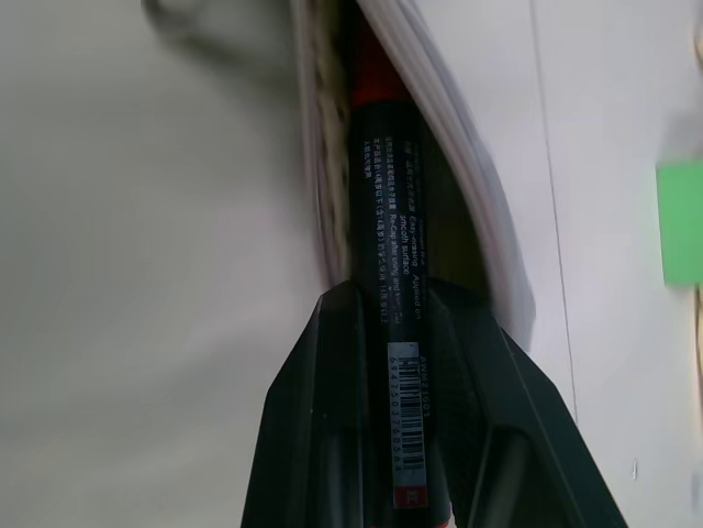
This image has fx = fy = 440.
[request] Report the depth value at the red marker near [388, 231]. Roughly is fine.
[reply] The camera is 92 mm from the red marker near [388, 231].
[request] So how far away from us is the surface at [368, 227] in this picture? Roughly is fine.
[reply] Approximately 93 mm.
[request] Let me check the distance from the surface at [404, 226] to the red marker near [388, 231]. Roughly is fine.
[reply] Estimated: 4 mm.
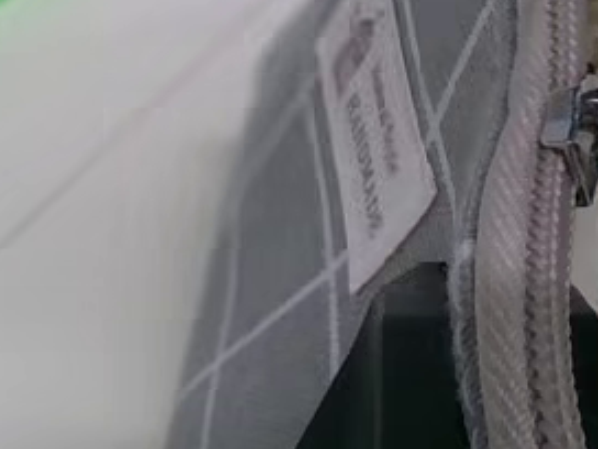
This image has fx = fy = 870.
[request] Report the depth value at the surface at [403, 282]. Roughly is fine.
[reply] The camera is 81 mm from the surface at [403, 282].
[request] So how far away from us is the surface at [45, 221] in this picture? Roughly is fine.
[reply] Approximately 261 mm.
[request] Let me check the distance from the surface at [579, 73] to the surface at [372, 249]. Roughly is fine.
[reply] Estimated: 43 mm.
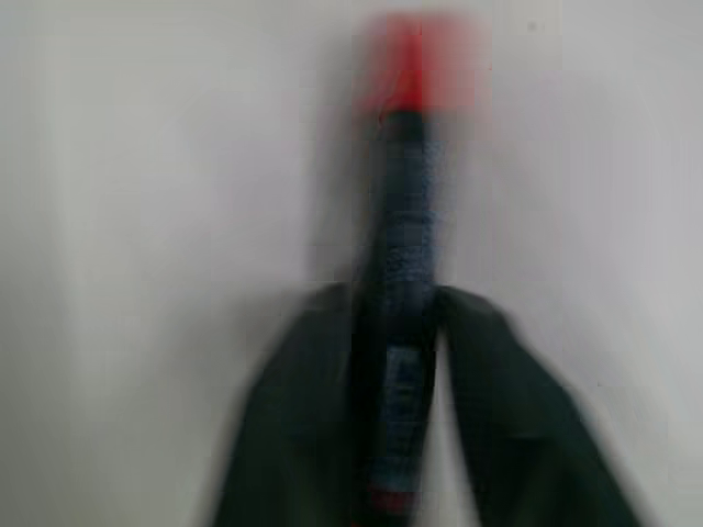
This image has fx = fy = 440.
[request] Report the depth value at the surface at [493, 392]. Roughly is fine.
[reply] The camera is 68 mm from the surface at [493, 392].
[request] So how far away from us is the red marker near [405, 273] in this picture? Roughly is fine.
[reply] Approximately 88 mm.
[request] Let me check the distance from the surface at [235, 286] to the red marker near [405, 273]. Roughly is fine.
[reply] Estimated: 41 mm.
